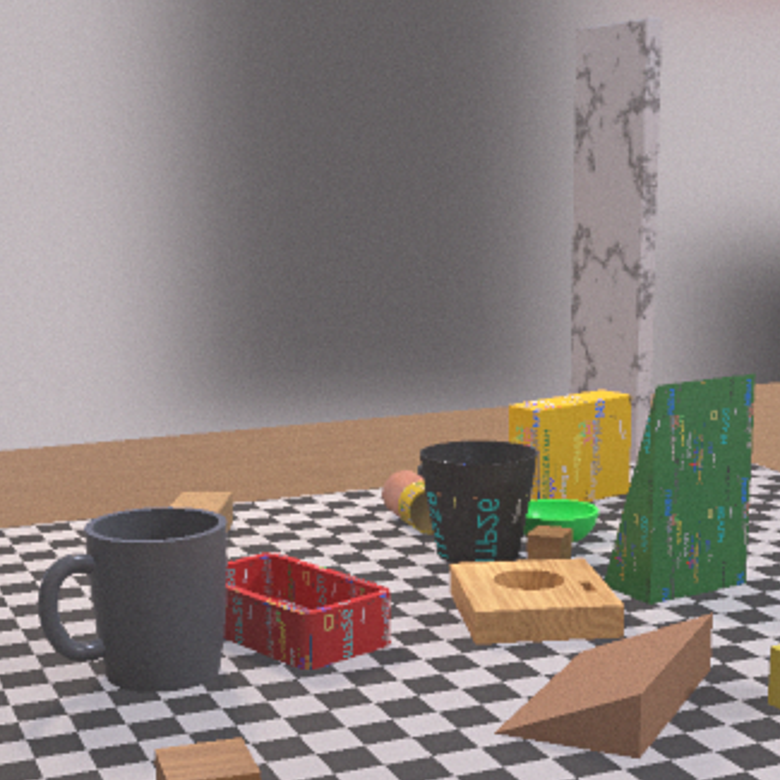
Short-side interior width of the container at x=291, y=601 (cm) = 5.4
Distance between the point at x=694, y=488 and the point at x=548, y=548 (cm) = 11.2
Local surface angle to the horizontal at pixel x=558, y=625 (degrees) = 90
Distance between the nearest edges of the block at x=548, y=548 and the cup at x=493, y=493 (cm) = 0.9
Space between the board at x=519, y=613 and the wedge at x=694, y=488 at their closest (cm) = 1.2
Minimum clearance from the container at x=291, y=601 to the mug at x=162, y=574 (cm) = 2.0
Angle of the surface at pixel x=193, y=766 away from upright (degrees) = 90
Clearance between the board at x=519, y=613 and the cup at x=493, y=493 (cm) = 5.2
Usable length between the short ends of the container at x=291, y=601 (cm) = 10.0
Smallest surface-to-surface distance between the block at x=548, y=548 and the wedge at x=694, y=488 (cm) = 4.0
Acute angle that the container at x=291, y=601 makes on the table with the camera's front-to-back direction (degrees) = 42
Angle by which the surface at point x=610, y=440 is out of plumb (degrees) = 0
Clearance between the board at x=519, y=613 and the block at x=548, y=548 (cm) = 3.7
